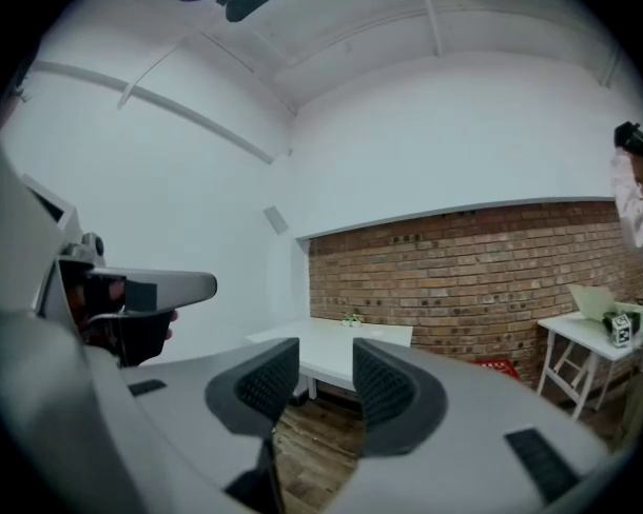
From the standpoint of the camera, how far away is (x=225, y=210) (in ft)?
3.212

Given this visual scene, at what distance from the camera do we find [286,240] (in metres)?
1.263

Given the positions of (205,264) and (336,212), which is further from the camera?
(336,212)

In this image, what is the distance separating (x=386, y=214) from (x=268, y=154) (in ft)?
3.792

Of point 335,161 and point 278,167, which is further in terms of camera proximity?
point 278,167

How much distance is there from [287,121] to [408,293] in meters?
2.097

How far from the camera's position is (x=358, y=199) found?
1.005m

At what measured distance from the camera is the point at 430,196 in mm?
753

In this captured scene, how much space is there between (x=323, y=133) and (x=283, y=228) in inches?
38.00

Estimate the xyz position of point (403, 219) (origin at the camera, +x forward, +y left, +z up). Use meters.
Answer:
(0.895, -0.498, 0.230)

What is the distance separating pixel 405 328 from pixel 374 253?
524 millimetres

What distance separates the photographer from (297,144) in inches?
56.41

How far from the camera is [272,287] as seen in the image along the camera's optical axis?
1.225 meters

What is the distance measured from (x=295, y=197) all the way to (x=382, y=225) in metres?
0.773

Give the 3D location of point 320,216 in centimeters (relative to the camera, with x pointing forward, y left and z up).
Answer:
(116.4, 0.4, 30.3)

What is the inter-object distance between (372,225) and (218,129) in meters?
1.399

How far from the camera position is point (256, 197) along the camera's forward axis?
1.193m

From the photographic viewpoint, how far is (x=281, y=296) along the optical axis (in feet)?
3.910

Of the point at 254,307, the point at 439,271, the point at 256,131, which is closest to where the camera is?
the point at 439,271

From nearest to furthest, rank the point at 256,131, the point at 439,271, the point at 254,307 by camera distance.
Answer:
the point at 439,271 → the point at 254,307 → the point at 256,131

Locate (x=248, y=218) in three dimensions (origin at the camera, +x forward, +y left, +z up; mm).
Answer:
(1120, 550, 290)

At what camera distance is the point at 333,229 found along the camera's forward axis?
1095mm
